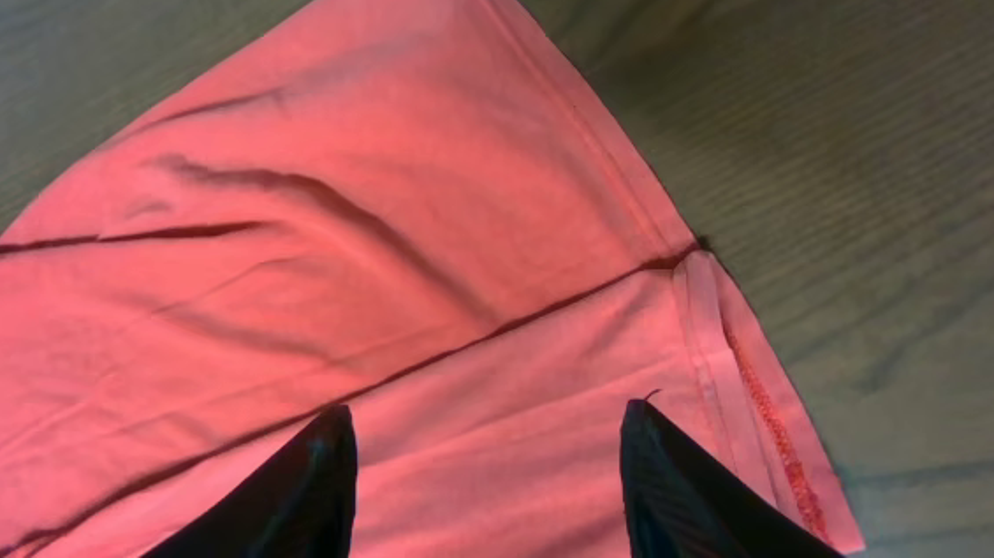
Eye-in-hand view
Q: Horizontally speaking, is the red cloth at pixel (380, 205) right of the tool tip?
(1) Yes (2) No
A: (2)
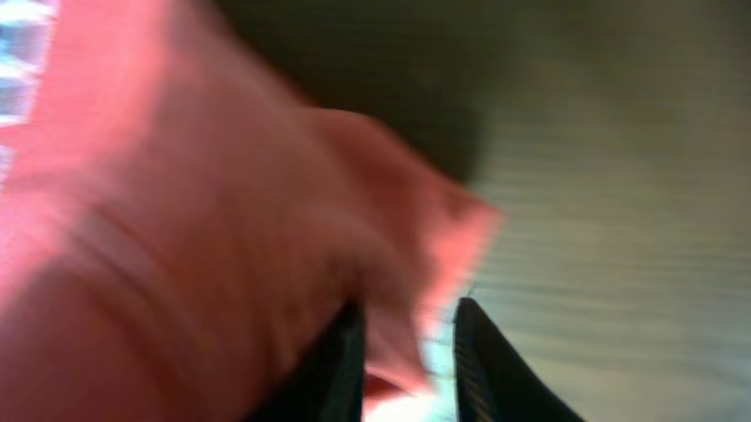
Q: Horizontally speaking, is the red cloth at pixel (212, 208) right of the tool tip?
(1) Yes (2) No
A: (2)
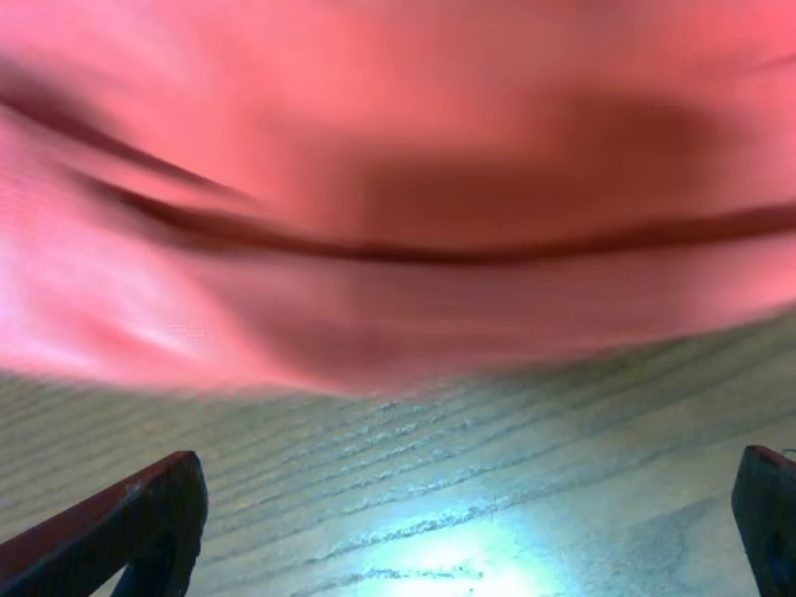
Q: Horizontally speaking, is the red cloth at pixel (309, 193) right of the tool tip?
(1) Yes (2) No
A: (2)
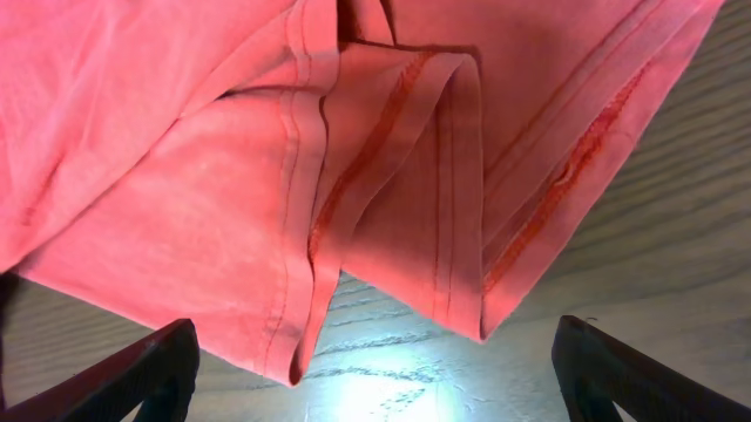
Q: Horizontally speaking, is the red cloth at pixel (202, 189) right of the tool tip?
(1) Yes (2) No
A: (2)
